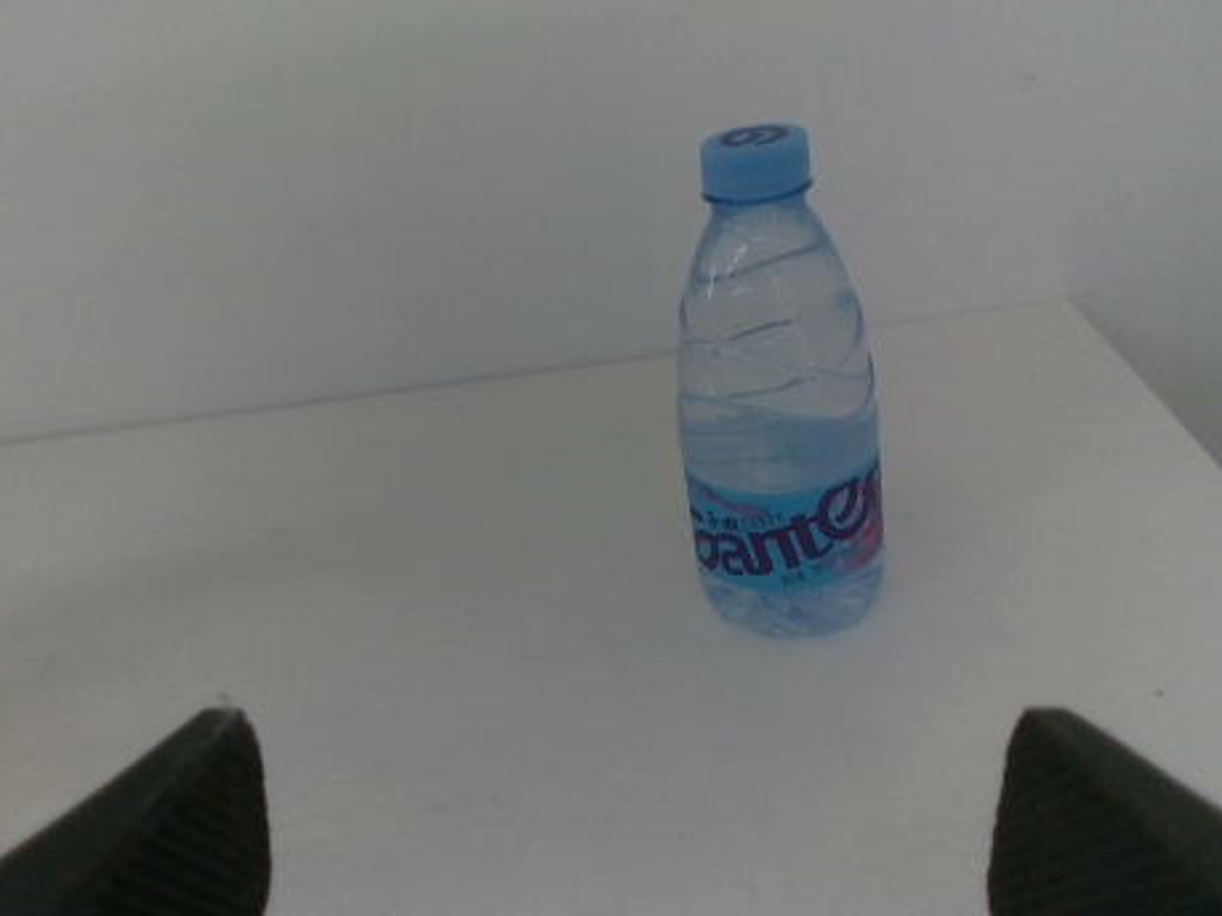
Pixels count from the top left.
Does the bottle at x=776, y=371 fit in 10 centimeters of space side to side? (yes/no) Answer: yes
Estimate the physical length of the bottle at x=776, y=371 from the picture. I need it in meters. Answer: 0.165 meters
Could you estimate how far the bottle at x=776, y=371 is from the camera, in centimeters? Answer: 36.7 centimeters
